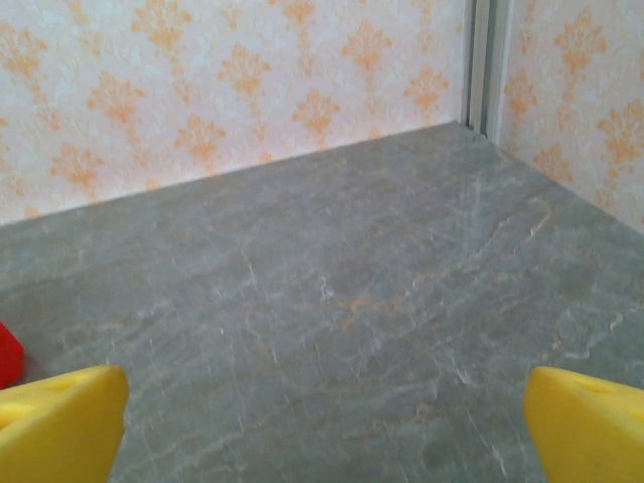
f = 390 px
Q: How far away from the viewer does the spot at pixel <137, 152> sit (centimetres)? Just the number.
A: 45.6
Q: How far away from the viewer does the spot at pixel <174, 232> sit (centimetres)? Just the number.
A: 36.5
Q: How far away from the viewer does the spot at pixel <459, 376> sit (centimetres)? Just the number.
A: 20.4
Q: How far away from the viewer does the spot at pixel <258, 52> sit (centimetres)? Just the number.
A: 43.0
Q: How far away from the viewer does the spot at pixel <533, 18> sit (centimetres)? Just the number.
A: 39.3
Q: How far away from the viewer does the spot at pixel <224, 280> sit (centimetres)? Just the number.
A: 29.8
